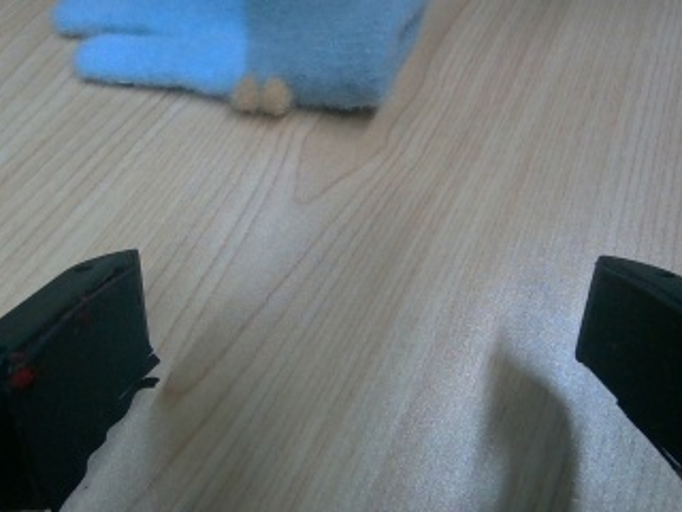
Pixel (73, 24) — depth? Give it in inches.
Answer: 6.2 inches
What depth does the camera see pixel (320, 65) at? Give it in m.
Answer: 0.134 metres
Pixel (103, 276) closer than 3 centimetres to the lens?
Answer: No
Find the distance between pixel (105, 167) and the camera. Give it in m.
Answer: 0.132 metres
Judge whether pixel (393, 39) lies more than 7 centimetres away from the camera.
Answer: Yes
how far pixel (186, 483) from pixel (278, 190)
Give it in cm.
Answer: 7.6 centimetres
